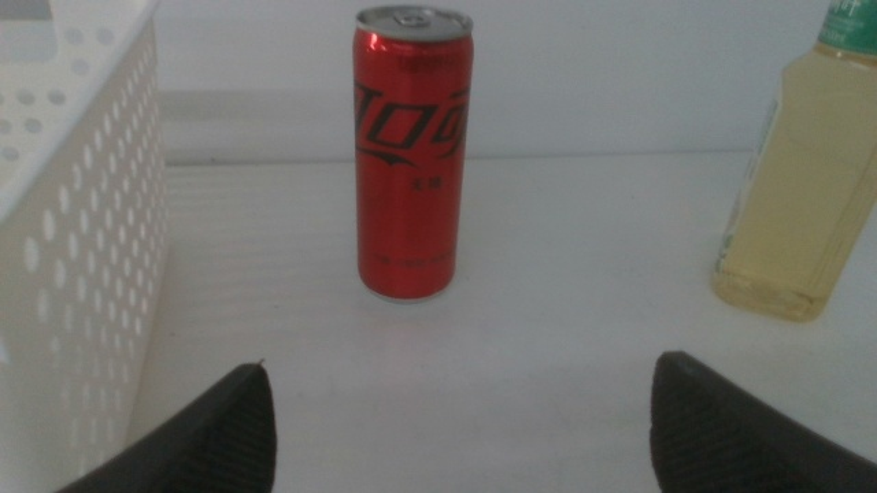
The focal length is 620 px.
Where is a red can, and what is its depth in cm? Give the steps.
Location: (413, 152)
Opposite edges: (355, 152), (463, 152)
Span in the image = 463 − 355 = 108 px
Real span ≈ 5.3 cm
Depth = focal length × real span ÷ span in the image = 620 × 5.3 ÷ 108 = 30.4 cm
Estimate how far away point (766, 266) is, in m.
0.349
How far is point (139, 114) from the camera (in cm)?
27.4
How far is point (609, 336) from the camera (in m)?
0.341
